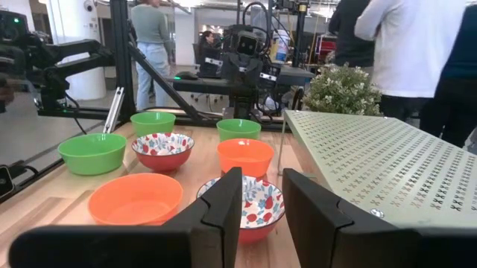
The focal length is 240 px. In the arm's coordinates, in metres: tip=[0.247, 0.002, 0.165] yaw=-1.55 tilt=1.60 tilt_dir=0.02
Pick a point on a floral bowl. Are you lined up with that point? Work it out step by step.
Floral bowl: pixel (250, 205)
Spot straight below the gripper: (251, 263)
Error right in the image ~ 0.018 m
Error up in the image ~ 0.216 m
Image right, in the arm's axes = (cos(yaw), sin(yaw)) = (cos(-1.55), sin(-1.55)) = (0.021, -1.000)
Image up, in the arm's axes = (-sin(yaw), cos(yaw)) = (1.000, 0.021)
Move = error right * image right + error up * image up = 0.018 * (0.021, -1.000) + 0.216 * (1.000, 0.021) = (0.216, -0.013) m
Goal = tip + move = (0.247, 0.002) + (0.216, -0.013) = (0.463, -0.011) m
Length of the move = sqrt(0.216**2 + (-0.013)**2) = 0.216 m
Lined up (within 0.02 m)? 0.216 >= 0.02, so no
